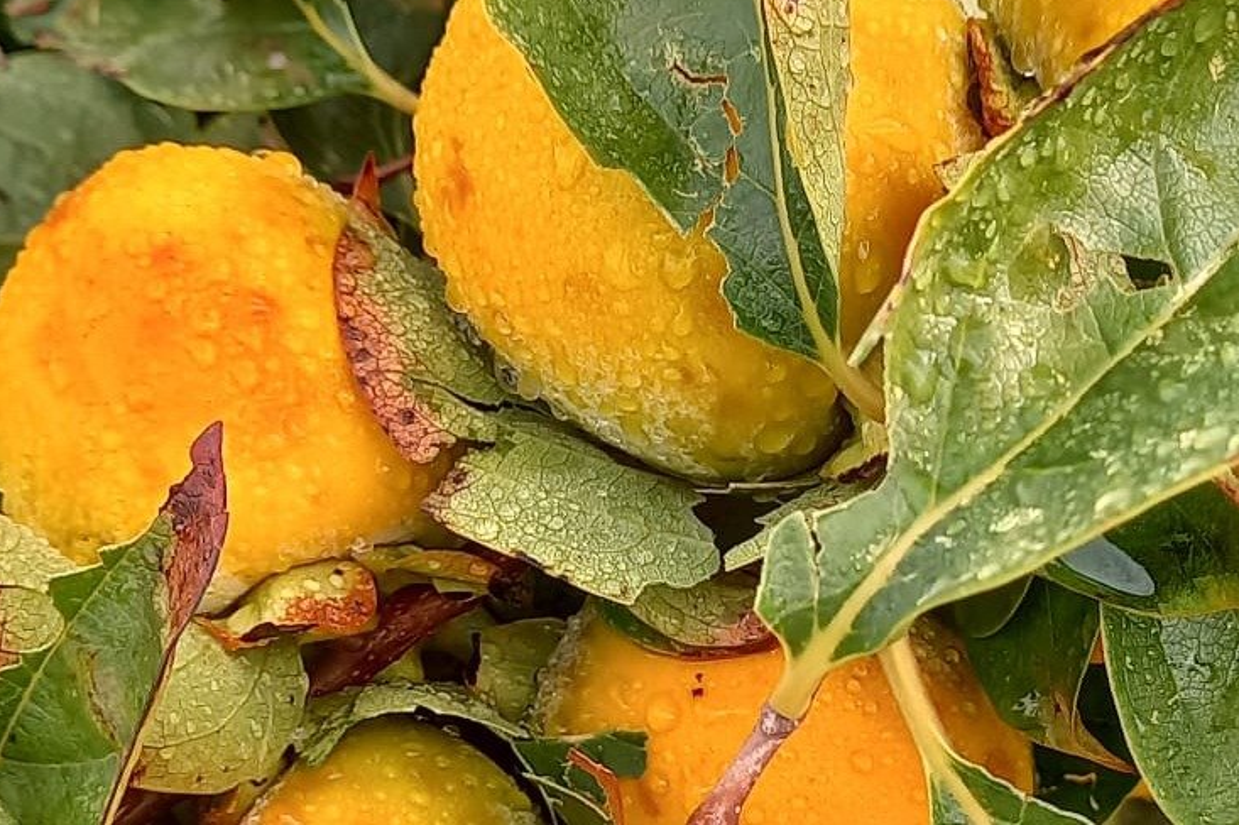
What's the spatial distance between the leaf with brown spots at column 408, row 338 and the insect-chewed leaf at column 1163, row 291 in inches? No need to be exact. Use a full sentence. The 3D distance between the leaf with brown spots at column 408, row 338 and the insect-chewed leaf at column 1163, row 291 comes to 4 inches.
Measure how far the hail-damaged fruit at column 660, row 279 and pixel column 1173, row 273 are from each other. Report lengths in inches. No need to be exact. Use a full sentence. As the crow flies, the hail-damaged fruit at column 660, row 279 to pixel column 1173, row 273 is 2 inches.
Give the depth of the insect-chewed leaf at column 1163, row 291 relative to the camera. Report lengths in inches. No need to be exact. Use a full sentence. The depth of the insect-chewed leaf at column 1163, row 291 is 10 inches.
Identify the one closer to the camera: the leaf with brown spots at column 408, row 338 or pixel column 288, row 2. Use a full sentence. In the depth comparison of the leaf with brown spots at column 408, row 338 and pixel column 288, row 2, the closer one is the leaf with brown spots at column 408, row 338.
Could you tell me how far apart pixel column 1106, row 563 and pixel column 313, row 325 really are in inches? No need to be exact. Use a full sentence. The distance separating pixel column 1106, row 563 and pixel column 313, row 325 is roughly 4 inches.
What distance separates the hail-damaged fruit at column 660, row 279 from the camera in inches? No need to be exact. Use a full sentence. The z-distance from the camera to the hail-damaged fruit at column 660, row 279 is 11 inches.
